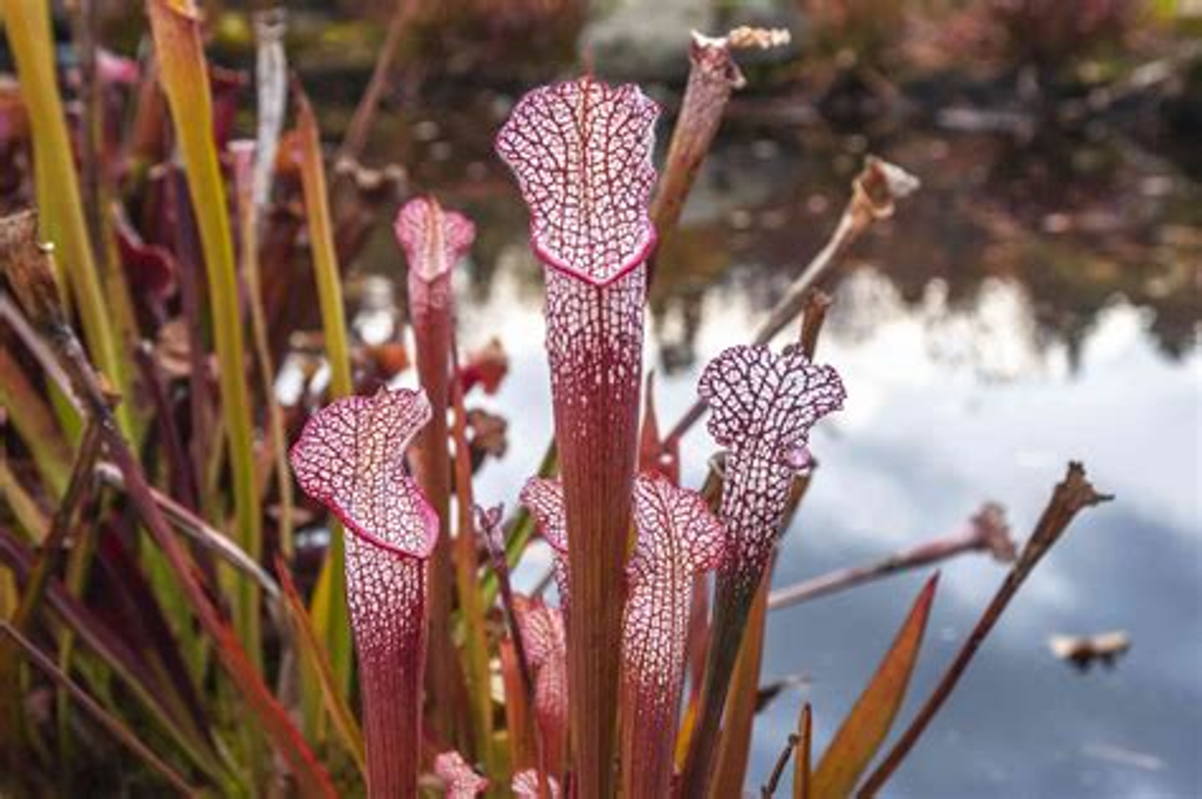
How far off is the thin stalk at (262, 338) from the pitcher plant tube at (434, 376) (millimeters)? I'd say 318 millimeters.
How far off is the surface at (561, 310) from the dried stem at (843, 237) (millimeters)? I'd say 387 millimeters.
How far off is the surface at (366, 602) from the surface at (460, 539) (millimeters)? I'd say 236 millimeters.
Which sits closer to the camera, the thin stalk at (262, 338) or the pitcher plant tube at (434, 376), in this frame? It's the pitcher plant tube.
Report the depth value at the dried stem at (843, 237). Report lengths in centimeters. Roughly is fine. The camera is 121 centimeters from the dried stem at (843, 237).
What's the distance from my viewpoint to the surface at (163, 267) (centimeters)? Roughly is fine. Somewhere near 150 centimeters.
